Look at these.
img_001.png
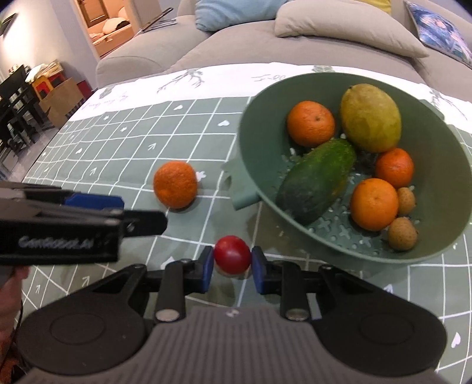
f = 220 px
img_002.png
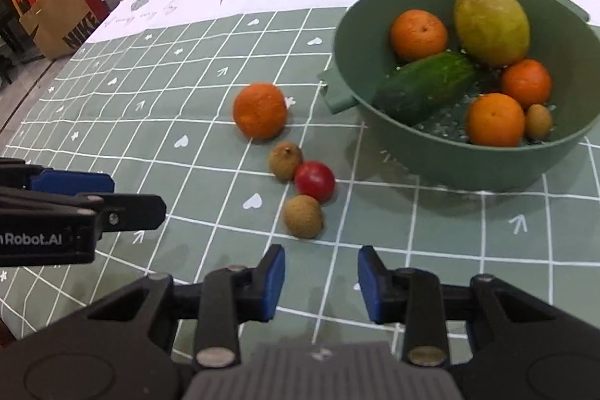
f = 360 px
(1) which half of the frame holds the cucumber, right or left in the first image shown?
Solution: right
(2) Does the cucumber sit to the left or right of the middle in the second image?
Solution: right
